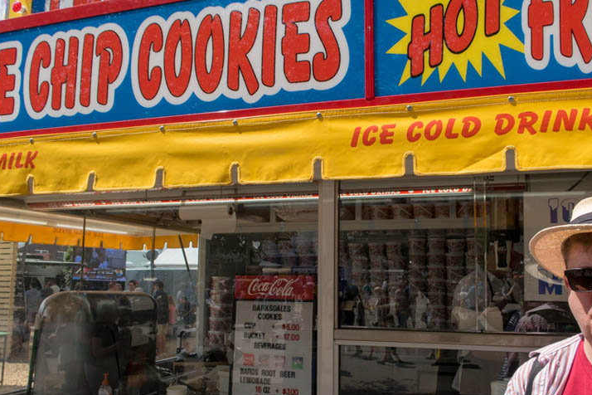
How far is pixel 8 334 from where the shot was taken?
15.2 feet

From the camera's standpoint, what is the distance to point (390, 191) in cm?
352

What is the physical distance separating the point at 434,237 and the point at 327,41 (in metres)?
1.43

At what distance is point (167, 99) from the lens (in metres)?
3.33

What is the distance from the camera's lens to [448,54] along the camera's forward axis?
271 cm

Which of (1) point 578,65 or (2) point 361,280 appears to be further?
(2) point 361,280

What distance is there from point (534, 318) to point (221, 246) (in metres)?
2.19

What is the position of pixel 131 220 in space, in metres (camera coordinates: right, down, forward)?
(-1.30, 0.19, 4.55)

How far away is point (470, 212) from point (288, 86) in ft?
4.53

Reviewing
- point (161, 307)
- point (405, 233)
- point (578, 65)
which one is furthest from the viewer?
point (161, 307)

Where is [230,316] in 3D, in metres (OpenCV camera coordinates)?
(-0.45, 0.82, 3.85)

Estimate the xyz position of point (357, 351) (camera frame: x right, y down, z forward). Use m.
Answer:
(0.35, 0.88, 3.14)

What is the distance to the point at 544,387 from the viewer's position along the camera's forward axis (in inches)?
61.5

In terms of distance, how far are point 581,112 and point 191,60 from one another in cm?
211

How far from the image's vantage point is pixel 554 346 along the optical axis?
1.68 meters

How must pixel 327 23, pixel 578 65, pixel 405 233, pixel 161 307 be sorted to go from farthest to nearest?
pixel 161 307 > pixel 405 233 > pixel 327 23 > pixel 578 65

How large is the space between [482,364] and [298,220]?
1459 millimetres

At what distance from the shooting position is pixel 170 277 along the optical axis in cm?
437

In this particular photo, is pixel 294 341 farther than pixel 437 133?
Yes

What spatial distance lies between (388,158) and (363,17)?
2.80 ft

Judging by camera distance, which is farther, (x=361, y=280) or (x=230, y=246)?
(x=230, y=246)

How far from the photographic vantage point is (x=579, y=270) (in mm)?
1527

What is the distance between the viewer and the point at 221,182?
9.35ft
